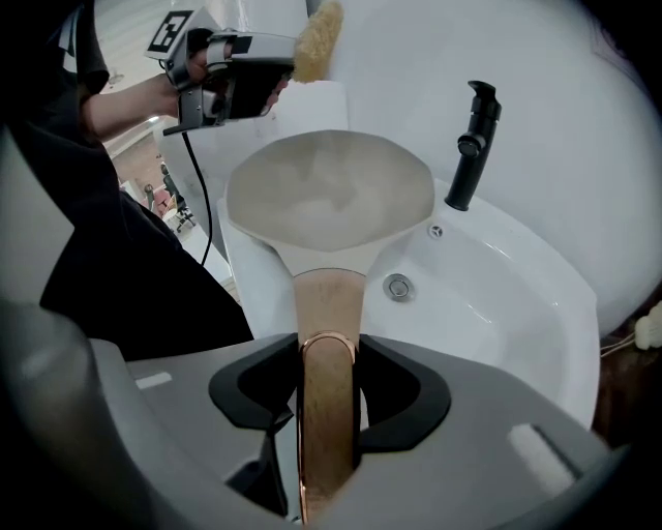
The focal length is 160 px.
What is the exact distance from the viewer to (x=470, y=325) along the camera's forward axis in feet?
0.598

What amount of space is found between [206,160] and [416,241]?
0.471 metres

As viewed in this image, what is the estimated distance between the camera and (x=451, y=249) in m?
0.218

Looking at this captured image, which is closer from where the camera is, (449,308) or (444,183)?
(449,308)

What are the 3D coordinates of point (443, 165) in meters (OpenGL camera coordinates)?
(0.248, 0.216, -0.273)

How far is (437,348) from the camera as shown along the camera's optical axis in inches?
7.05

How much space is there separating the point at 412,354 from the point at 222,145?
1.515 ft

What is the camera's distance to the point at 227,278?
1280 mm

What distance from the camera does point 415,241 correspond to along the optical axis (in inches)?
10.19

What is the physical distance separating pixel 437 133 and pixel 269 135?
38.3cm

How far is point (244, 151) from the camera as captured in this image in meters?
0.296

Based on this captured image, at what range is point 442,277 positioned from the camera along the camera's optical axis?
9.08 inches

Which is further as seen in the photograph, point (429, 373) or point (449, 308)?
point (449, 308)

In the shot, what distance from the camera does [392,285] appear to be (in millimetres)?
254

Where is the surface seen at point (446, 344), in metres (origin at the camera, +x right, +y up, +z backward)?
(0.162, -0.117, -0.178)

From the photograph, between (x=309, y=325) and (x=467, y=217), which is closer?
(x=309, y=325)

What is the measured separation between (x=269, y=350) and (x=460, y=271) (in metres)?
0.277
